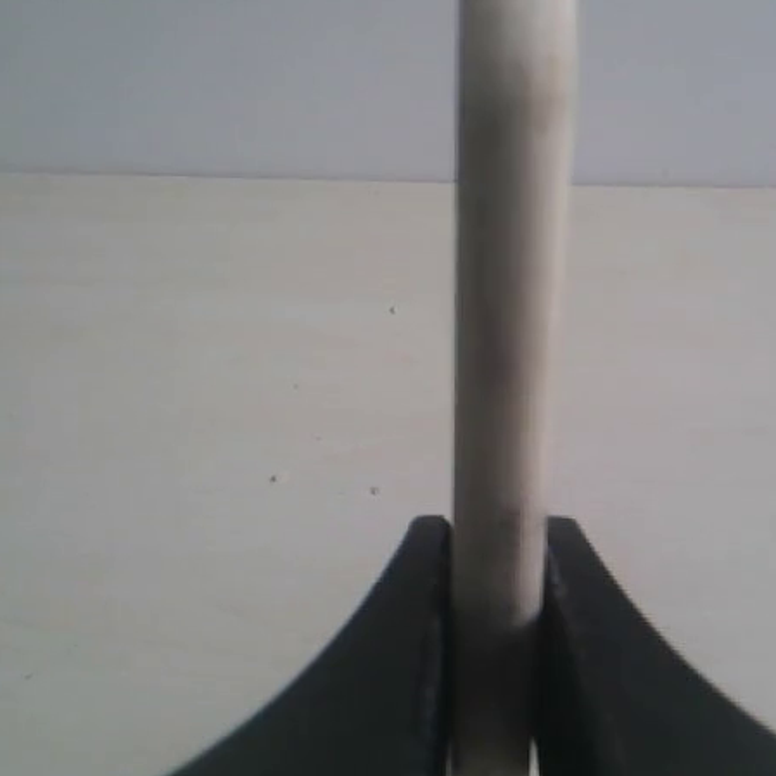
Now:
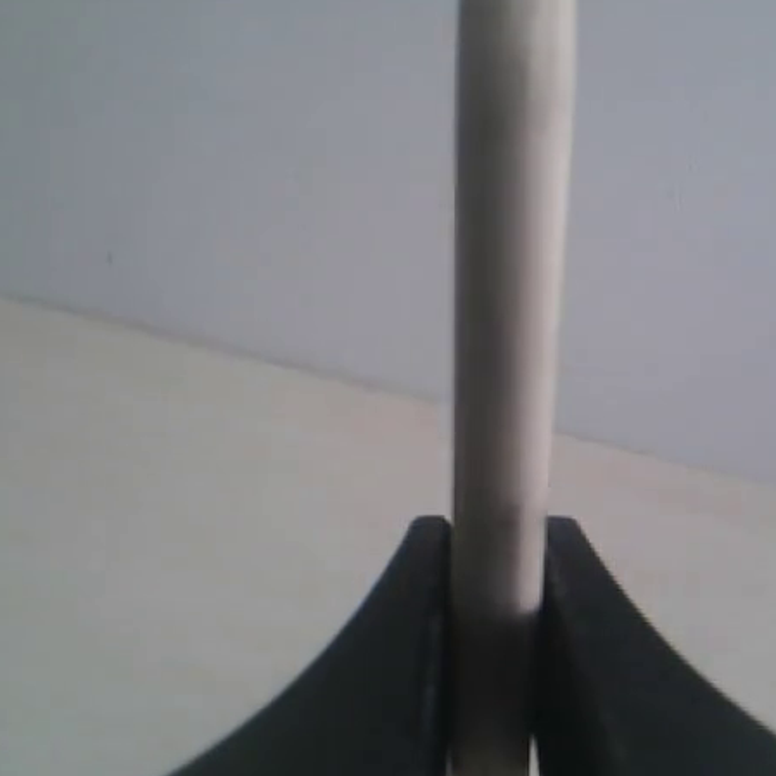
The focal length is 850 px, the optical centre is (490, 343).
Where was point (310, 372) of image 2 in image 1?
[654, 196]
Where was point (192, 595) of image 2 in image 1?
[701, 389]
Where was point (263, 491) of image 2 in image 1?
[693, 297]
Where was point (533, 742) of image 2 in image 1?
on the gripper
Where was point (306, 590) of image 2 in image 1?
out of view
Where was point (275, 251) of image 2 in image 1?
[622, 64]
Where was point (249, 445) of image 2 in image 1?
[651, 264]
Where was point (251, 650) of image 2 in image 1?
out of view
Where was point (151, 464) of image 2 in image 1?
[581, 295]
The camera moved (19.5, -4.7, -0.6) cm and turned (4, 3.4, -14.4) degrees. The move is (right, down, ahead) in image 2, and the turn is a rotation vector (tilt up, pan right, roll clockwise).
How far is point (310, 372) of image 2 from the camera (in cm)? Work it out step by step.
Same point in image 1: (654, 196)
Lens distortion: small
Without the rotation = (654, 196) rotated by (-4, -3.4, 14.4) degrees = (625, 295)
Disparity in x = 625 - 310 = 315 px
Pixels from centre = 625 - 490 = 135 px
Depth = (focal length × move right - pixels from centre × move ahead) / disparity = (850 × 19.5 - 135 × (-0.6)) / 315 = (16575 - (-81)) / 315 = 16656 / 315 = 52.9 cm
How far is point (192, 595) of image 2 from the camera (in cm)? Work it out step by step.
Same point in image 1: (701, 389)
Lens distortion: small
Without the rotation = (701, 389) rotated by (-4, -3.4, 14.4) degrees = (625, 492)
Disparity in x = 625 - 192 = 433 px
Pixels from centre = 625 - 490 = 135 px
Depth = (focal length × move right - pixels from centre × move ahead) / disparity = (850 × 19.5 - 135 × (-0.6)) / 433 = (16575 - (-81)) / 433 = 16656 / 433 = 38.5 cm
